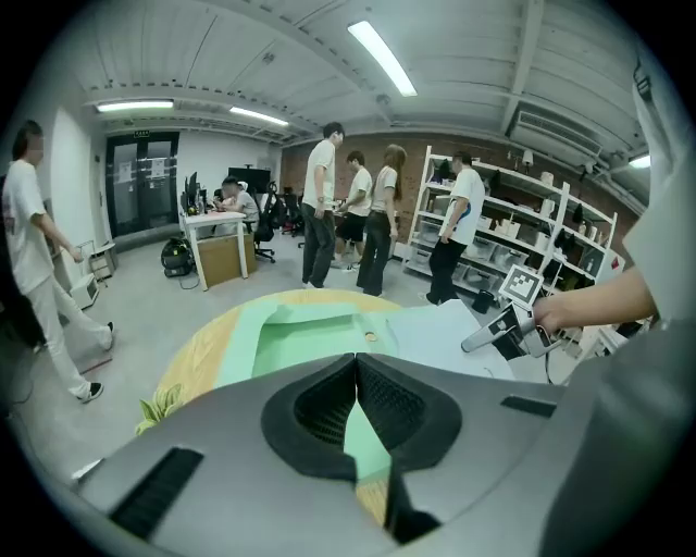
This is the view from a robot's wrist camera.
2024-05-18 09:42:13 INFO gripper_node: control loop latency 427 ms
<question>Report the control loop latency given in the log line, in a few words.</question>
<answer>427 ms</answer>
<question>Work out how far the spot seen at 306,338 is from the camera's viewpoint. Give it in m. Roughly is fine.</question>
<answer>0.3 meters</answer>
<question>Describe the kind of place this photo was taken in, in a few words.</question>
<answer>An indoor workshop or office</answer>
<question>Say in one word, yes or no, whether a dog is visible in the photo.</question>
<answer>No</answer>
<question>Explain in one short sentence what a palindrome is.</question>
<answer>A palindrome is a word or phrase that reads the same forwards and backwards.</answer>
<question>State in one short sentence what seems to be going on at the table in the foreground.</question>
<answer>Two grippers, one of them hand-held, seem to be handling green and pale sheets or a tray on a round wooden table.</answer>
